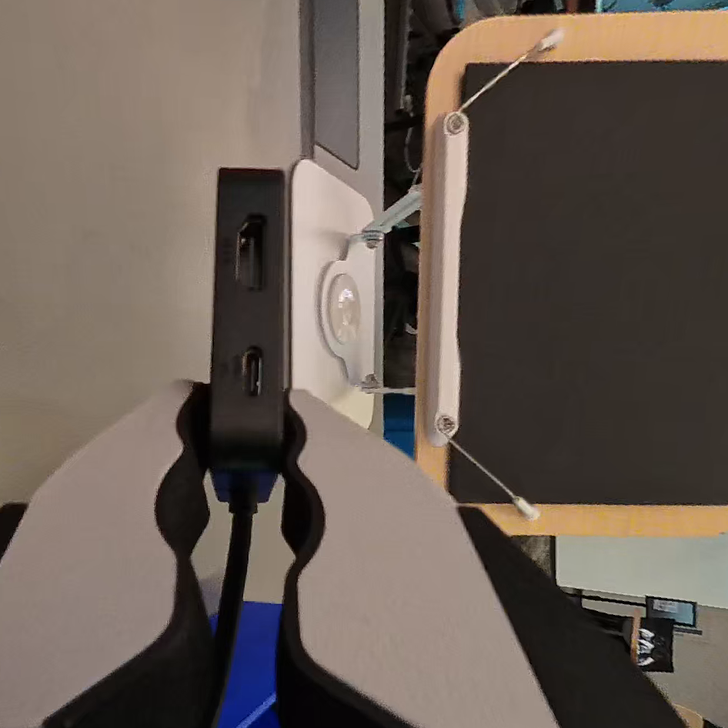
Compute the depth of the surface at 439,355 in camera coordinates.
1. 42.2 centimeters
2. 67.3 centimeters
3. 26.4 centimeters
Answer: 1. 42.2 centimeters
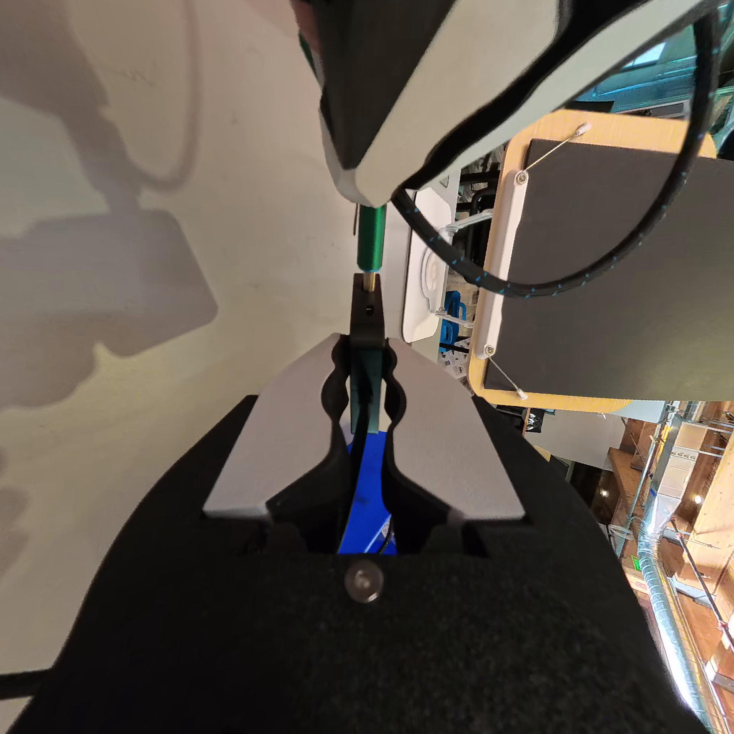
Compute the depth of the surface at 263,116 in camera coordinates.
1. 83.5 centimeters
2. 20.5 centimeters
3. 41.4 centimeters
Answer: 2. 20.5 centimeters
